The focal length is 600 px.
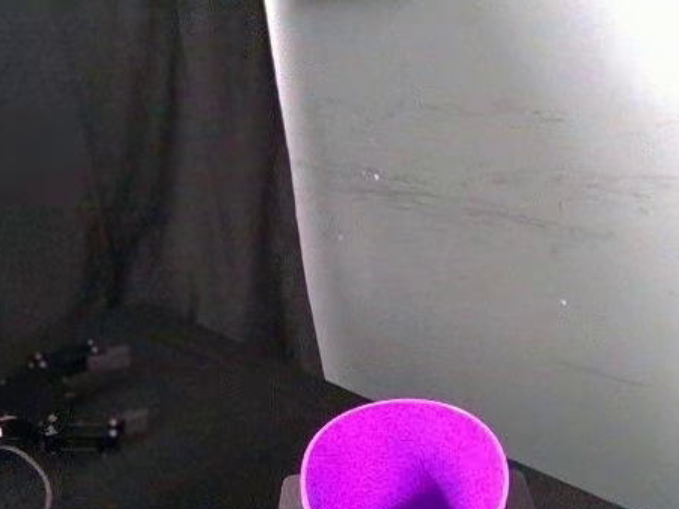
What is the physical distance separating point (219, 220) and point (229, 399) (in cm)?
42.9

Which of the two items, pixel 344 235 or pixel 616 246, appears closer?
pixel 616 246

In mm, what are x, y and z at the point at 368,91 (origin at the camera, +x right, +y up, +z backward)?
(44, 246, -903)

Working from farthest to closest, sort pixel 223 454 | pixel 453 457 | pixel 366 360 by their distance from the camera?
pixel 366 360 → pixel 223 454 → pixel 453 457

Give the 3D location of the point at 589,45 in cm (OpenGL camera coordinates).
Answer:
(28.3, 23.6, -66.5)

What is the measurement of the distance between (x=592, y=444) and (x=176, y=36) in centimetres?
84.7

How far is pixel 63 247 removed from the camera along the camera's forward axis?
0.890 metres

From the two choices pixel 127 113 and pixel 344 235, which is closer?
pixel 127 113

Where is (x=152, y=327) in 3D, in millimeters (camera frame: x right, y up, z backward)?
(-268, -106, -861)

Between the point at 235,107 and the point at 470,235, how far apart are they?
1.414ft

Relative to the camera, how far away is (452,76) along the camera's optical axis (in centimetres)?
79.5

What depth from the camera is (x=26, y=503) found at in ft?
1.683

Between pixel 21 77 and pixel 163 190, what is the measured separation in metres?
0.250

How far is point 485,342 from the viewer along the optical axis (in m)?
0.865

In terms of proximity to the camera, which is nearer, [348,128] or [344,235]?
[348,128]

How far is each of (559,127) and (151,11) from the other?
60.3 centimetres

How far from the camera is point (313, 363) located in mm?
1001

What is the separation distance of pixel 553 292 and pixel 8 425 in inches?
24.61

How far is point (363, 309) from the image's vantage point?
3.373 ft

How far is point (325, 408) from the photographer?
62.7cm

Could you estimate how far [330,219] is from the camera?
1.028 meters

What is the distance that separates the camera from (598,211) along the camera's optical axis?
70.0cm

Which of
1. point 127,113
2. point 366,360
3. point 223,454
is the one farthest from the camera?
point 366,360
